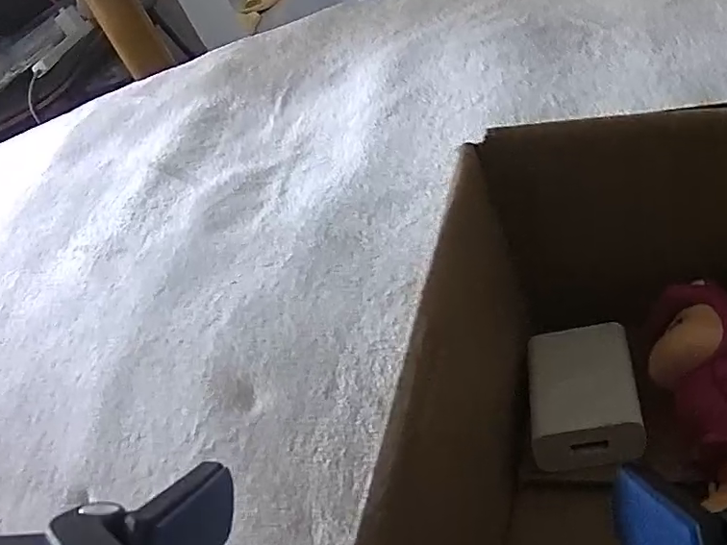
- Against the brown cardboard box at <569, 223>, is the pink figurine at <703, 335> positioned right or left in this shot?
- right
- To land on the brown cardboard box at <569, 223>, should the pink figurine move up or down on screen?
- up
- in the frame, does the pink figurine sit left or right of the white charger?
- right
